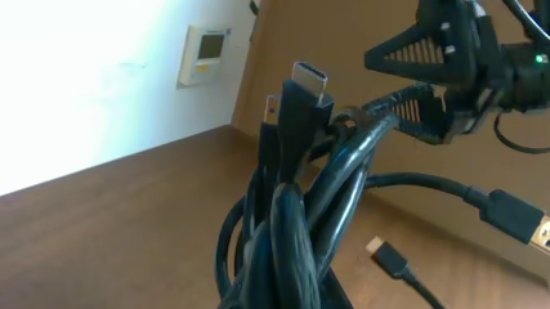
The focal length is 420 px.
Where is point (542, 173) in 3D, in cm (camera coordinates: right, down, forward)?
(51.6, 3.6, 77.6)

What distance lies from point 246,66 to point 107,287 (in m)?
0.663

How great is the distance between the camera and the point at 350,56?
0.912 m

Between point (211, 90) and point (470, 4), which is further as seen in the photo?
point (211, 90)

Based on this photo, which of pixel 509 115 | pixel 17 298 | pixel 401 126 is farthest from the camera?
pixel 509 115

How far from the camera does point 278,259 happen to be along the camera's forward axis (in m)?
0.078

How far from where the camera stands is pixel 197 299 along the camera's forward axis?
21.67 inches

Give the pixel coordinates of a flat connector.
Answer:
(308, 80)

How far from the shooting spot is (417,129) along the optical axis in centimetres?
39.5

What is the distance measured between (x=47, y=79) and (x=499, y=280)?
2.758 feet

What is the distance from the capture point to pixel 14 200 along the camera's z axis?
0.633 meters

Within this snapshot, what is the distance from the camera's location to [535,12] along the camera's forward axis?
344mm

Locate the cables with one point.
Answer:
[298, 229]

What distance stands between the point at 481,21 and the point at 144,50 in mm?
588

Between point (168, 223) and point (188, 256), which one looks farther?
point (168, 223)

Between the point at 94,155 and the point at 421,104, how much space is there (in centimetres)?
58.2

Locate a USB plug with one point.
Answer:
(533, 232)

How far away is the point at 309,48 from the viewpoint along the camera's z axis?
3.146 feet

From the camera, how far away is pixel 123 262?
1.889 ft

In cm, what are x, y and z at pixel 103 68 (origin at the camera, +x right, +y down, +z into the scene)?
(-27.7, -14.0, 68.7)
